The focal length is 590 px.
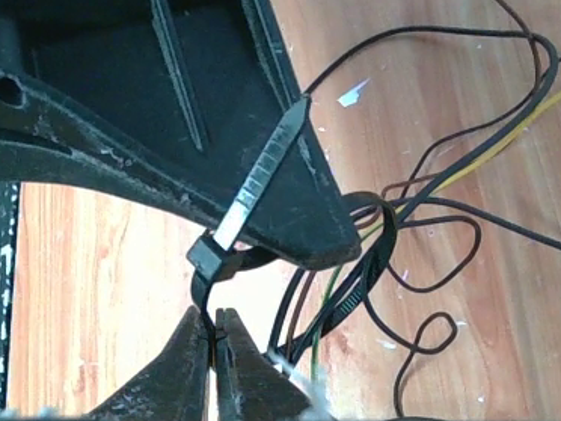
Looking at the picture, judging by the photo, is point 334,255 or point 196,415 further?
point 334,255

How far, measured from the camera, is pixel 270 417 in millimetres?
79

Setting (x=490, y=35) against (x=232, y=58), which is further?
(x=490, y=35)

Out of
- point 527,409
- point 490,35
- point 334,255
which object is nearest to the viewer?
point 334,255

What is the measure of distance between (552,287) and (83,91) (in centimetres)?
18.4

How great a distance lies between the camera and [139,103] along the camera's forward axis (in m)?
0.13

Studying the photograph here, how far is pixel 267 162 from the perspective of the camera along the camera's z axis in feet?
0.42

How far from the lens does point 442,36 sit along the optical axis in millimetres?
283

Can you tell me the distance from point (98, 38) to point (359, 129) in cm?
16.4

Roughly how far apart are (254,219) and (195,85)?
38mm

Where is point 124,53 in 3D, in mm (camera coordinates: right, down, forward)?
(-38, -38, 141)

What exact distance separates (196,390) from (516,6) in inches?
9.69

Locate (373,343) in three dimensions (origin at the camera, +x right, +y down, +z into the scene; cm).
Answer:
(3.9, 5.6, 25.0)

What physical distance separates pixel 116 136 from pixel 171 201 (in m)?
0.02

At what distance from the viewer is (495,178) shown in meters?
0.25

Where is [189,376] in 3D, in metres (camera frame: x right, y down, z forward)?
(-0.015, 0.027, 0.095)

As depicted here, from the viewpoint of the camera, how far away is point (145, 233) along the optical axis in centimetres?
31.9

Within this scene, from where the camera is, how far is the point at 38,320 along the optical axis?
33.2 centimetres

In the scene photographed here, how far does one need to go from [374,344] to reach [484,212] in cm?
7.0

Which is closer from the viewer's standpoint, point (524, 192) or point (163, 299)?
point (524, 192)

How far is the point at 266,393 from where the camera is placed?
0.09m

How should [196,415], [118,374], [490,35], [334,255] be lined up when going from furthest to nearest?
1. [118,374]
2. [490,35]
3. [334,255]
4. [196,415]

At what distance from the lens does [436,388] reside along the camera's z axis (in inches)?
9.20
